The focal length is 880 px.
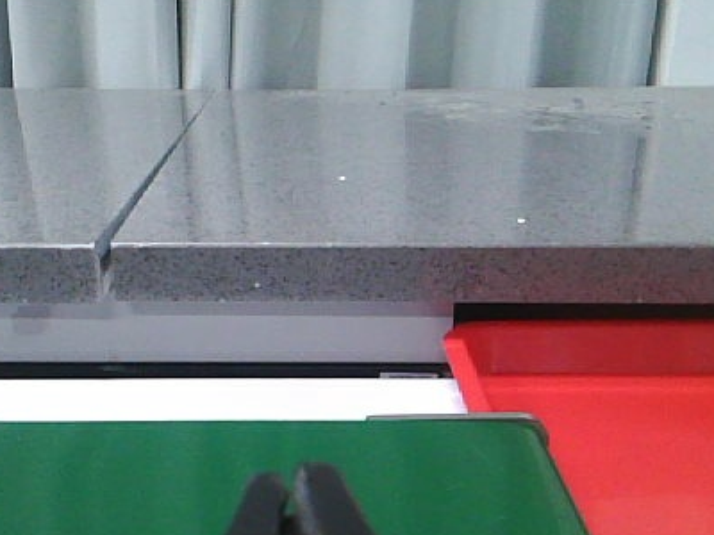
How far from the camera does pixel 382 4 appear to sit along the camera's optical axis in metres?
1.086

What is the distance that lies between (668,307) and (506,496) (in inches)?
10.91

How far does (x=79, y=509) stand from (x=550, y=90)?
898mm

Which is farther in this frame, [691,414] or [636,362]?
[636,362]

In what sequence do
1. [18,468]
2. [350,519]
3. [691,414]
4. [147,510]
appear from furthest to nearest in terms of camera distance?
[691,414] > [18,468] > [147,510] > [350,519]

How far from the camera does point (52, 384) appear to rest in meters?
0.557

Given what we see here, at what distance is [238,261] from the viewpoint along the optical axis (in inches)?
21.08

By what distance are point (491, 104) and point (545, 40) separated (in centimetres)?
16.3

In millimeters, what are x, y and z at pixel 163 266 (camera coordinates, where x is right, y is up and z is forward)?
(-119, 1, 535)

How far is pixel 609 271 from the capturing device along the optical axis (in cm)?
55.0

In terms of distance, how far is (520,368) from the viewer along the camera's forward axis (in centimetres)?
57.7

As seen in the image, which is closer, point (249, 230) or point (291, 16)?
point (249, 230)

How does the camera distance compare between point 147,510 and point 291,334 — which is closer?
point 147,510

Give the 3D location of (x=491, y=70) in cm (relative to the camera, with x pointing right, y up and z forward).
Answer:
(16.6, 24.5, 112.8)

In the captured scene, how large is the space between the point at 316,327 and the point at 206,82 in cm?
60.1

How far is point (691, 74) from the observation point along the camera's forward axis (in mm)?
1116

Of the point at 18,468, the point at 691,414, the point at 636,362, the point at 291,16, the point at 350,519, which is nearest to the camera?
the point at 350,519

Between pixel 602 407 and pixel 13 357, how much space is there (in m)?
0.378

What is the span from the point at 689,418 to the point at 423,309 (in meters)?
0.168

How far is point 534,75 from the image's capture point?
1.131m

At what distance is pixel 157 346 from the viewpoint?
57.0 cm

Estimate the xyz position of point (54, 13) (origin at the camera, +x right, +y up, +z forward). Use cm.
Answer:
(-37.0, 31.1, 106.6)

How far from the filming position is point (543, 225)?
579mm
